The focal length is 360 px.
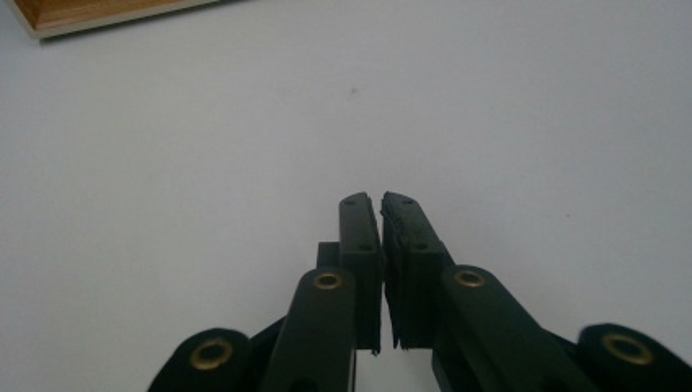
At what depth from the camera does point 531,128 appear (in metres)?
0.196

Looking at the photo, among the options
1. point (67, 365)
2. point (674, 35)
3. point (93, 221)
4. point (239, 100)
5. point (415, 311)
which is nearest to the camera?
point (415, 311)

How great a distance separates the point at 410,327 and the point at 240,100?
0.169m

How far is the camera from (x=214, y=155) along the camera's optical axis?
18.2 centimetres

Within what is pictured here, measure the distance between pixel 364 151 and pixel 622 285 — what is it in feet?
0.423

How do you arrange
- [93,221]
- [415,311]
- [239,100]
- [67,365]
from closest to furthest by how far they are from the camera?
[415,311], [67,365], [93,221], [239,100]

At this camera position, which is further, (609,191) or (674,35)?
(674,35)

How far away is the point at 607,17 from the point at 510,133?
0.482ft

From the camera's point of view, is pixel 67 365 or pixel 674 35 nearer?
pixel 67 365

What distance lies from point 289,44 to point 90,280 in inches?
6.77

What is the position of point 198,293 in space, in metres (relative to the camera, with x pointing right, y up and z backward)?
(-0.060, -0.040, -0.145)

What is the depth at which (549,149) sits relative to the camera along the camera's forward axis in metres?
0.188

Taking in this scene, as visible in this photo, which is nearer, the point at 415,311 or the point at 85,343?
the point at 415,311

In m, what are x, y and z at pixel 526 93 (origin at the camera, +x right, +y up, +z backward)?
(0.108, 0.060, -0.210)

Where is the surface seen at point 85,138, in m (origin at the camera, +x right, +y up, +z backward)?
(-0.138, 0.030, -0.186)

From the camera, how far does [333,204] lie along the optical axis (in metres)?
0.169

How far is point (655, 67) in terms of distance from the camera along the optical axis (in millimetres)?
223

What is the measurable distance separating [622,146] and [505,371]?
19.7 cm

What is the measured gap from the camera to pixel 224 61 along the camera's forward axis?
220mm

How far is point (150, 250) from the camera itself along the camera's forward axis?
154mm

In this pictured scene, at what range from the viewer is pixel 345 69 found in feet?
0.717

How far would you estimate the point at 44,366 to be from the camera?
12.9cm

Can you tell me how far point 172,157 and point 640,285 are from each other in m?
0.223
